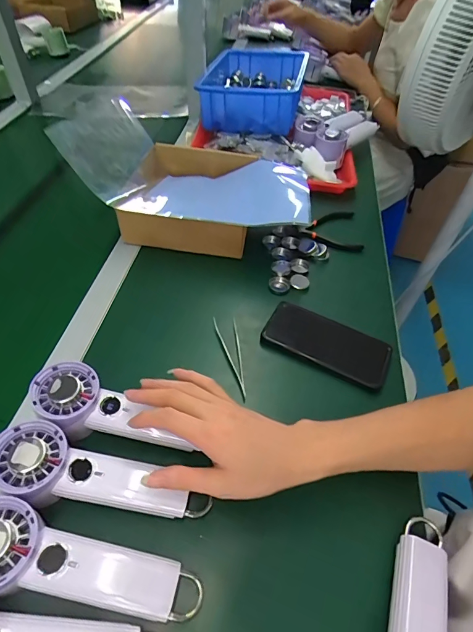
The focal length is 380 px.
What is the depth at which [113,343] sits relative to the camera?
0.775 m

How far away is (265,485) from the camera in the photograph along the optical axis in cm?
31.5

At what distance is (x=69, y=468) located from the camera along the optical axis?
338mm

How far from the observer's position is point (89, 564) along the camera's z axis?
301 millimetres

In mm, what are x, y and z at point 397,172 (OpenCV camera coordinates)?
(520, -464, 1224)

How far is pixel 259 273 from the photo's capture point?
0.646m

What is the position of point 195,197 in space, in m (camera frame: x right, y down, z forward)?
(-0.081, -0.234, 0.749)

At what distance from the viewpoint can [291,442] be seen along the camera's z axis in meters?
0.331

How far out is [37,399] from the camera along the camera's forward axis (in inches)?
14.36

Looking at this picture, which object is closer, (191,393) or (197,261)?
(191,393)

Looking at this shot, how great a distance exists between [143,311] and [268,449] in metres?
0.492

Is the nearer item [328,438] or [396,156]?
[328,438]

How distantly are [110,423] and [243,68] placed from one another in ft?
2.958

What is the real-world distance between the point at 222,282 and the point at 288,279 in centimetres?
14.6

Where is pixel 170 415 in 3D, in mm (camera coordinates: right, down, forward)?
(-59, 88, 334)

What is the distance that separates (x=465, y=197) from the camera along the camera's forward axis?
76.9cm

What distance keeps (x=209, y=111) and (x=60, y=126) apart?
373 mm

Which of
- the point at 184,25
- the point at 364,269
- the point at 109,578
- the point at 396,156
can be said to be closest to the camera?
the point at 109,578

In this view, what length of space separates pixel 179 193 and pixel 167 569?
0.628 m

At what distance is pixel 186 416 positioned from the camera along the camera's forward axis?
13.11 inches

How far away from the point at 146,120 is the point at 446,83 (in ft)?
2.426

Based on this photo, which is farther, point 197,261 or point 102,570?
point 197,261

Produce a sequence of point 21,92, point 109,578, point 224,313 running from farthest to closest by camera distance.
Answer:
point 21,92
point 224,313
point 109,578
